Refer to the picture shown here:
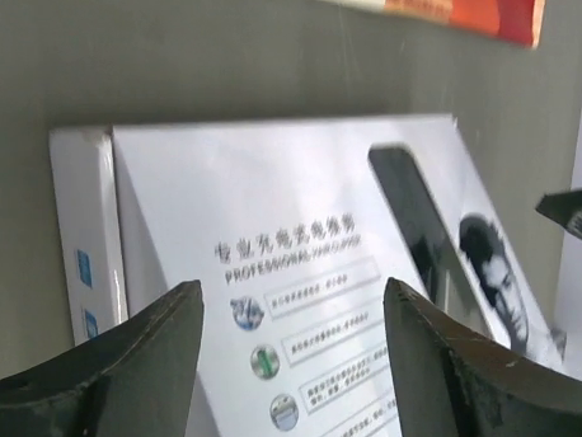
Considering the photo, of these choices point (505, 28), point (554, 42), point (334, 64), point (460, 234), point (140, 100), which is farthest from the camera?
point (554, 42)

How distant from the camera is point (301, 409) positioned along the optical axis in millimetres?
195

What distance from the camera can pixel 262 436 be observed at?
181mm

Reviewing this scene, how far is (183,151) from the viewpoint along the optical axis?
0.207 m

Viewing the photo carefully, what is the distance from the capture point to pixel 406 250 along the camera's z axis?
27.1cm

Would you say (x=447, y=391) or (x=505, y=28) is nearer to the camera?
(x=447, y=391)

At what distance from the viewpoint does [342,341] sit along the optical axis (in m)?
0.223

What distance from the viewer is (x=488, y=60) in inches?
20.37

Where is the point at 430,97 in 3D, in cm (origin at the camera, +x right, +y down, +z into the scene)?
(12.6, -11.0, 45.1)

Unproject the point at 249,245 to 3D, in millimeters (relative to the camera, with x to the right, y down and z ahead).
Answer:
(-18, 12, 211)

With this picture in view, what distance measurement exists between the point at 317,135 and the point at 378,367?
12.2 centimetres

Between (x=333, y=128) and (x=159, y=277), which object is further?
(x=333, y=128)

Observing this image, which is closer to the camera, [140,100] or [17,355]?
[17,355]

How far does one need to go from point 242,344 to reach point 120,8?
0.575 feet

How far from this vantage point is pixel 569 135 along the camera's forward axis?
28.52 inches

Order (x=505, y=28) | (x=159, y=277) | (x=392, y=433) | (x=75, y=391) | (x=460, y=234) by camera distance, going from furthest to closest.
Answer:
(x=505, y=28)
(x=460, y=234)
(x=392, y=433)
(x=159, y=277)
(x=75, y=391)

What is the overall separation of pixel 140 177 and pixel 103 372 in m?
0.121

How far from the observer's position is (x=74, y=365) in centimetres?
8.3

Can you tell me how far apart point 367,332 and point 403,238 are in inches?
2.50

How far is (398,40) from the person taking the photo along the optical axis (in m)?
0.406

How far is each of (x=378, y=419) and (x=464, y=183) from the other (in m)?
0.185

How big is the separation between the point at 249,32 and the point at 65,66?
11.5 cm

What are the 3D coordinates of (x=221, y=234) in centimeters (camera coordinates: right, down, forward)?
(-2.8, 0.7, 20.4)
